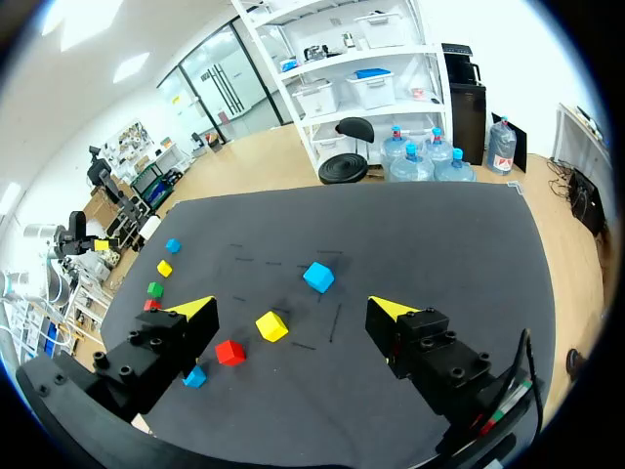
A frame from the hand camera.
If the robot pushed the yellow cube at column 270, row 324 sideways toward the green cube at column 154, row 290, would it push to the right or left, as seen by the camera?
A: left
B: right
A
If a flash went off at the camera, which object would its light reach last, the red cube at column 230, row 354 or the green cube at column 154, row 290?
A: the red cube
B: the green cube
B
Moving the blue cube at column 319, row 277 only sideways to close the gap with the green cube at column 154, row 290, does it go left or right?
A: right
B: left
B
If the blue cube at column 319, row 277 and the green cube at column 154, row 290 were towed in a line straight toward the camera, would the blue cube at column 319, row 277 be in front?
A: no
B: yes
B
